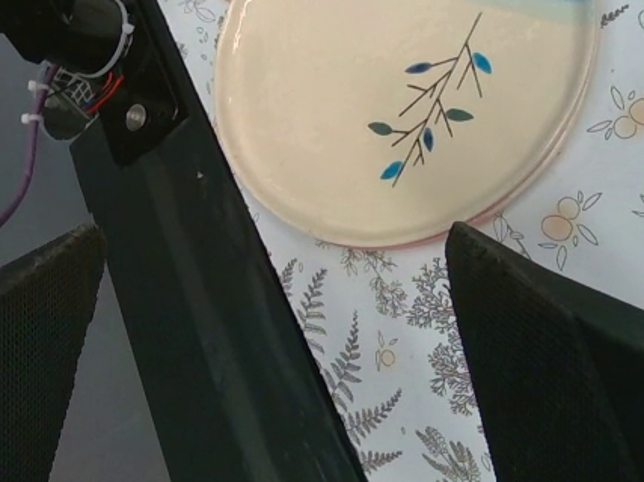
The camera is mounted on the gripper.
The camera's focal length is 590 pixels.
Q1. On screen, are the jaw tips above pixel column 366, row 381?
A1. yes

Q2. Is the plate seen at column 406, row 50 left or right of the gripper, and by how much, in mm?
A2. 65 to the right

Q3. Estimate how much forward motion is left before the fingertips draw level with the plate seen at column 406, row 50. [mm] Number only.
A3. 152

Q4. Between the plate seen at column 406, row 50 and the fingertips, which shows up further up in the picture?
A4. the plate seen at column 406, row 50

